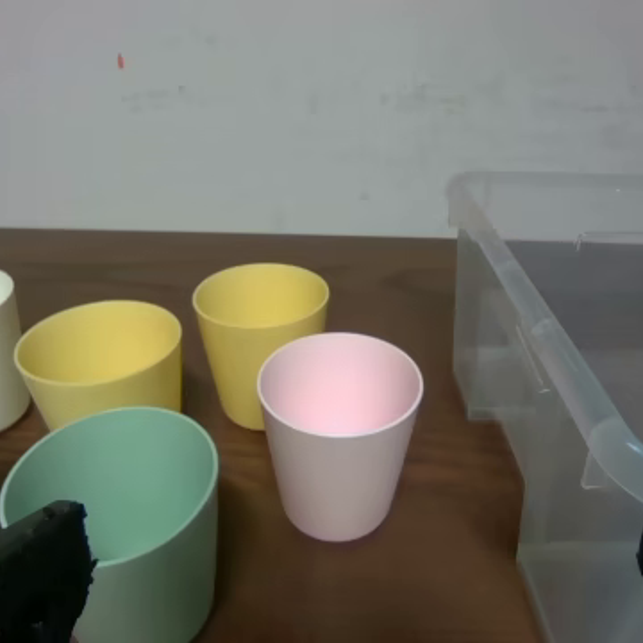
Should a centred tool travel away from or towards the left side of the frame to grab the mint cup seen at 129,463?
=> towards
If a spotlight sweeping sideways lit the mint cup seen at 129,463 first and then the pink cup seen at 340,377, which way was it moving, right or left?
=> right
